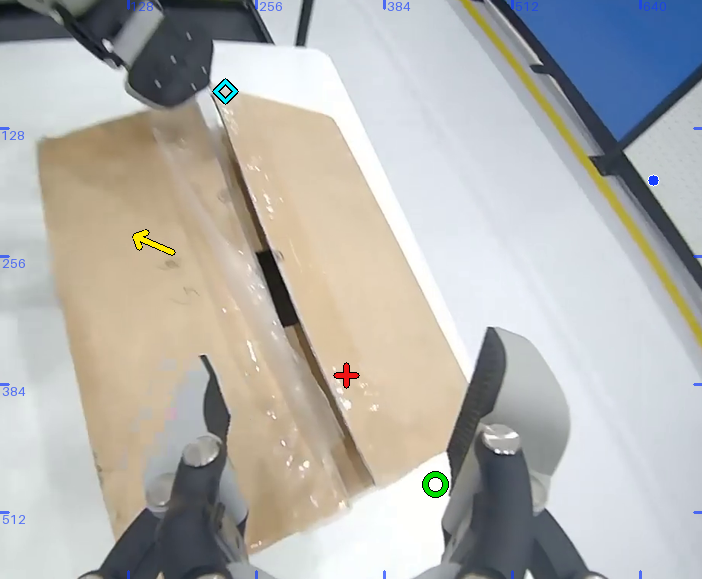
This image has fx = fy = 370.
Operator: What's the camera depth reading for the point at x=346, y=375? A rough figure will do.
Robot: ~0.23 m
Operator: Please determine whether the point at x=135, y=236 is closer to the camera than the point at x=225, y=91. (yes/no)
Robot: yes
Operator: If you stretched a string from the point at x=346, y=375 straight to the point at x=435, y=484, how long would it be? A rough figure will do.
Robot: ~0.24 m
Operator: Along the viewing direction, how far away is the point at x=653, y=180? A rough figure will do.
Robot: ~1.93 m
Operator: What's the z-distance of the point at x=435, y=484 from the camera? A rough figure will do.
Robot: ~0.38 m
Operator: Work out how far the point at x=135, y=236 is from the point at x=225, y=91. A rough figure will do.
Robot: ~0.14 m
